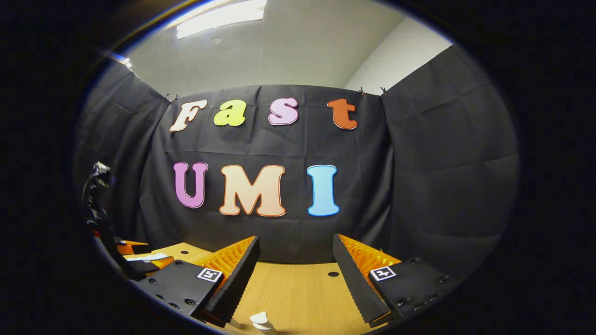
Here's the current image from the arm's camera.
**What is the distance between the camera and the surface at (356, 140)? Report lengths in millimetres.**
About 885 millimetres

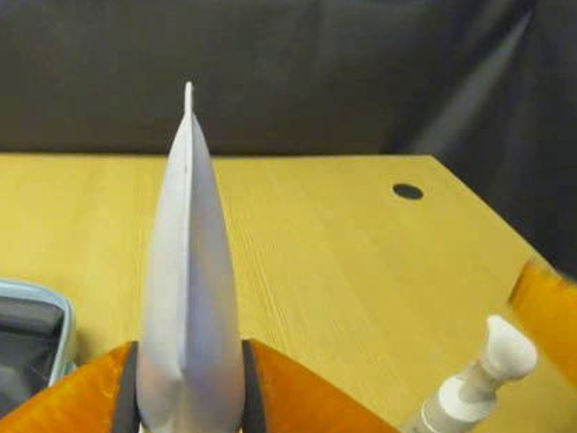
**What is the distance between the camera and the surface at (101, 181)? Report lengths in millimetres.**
About 614 millimetres

